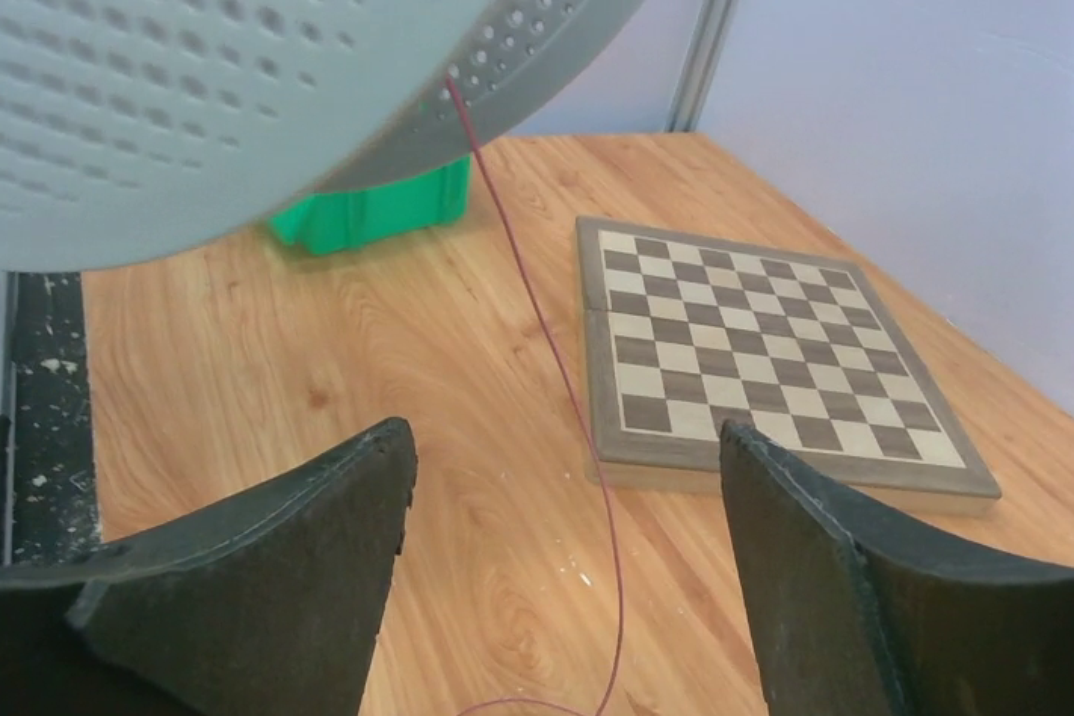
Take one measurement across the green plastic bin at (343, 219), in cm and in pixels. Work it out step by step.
True size ≈ 16.3 cm
Opposite edges: (277, 236), (467, 189)
Apparent size = sqrt((467 - 277)^2 + (236 - 189)^2) = 196 px
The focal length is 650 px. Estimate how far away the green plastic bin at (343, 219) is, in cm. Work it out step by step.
Distance = focal length * true size / apparent size = 650 * 16.3 / 196 = 54.1 cm
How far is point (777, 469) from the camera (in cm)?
10.9
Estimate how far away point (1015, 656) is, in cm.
5.0
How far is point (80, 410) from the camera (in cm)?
37.5
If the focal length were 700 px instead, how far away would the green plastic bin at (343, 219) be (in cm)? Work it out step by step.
Distance = focal length * true size / apparent size = 700 * 16.3 / 196 = 58.2 cm
